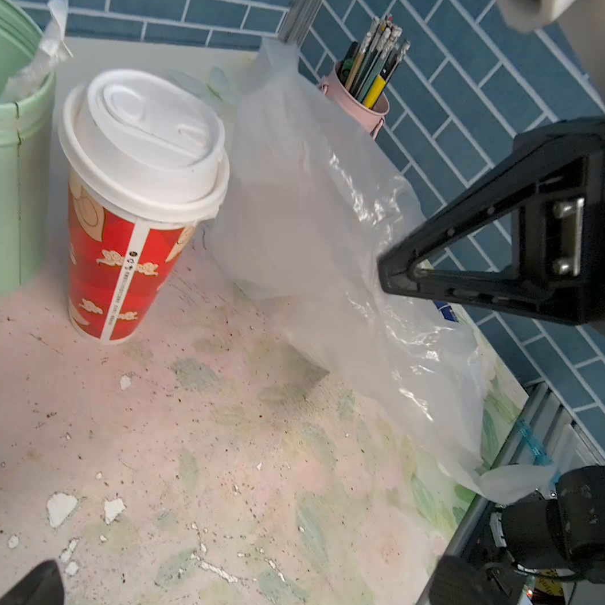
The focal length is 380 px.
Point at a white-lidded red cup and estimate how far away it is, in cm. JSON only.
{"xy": [143, 137], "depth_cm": 19.3}
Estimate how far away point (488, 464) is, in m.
0.49
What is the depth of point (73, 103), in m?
0.19
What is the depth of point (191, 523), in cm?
30.1
